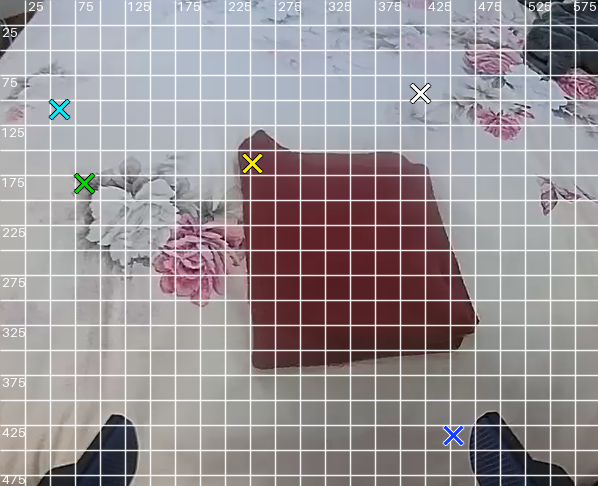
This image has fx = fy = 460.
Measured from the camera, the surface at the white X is 79.9 centimeters away.
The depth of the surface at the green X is 59.6 centimeters.
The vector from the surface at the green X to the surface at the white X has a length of 59.6 centimeters.
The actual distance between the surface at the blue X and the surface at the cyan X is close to 80.2 centimeters.
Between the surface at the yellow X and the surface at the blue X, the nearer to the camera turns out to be the surface at the blue X.
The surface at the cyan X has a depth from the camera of 72.7 centimeters.
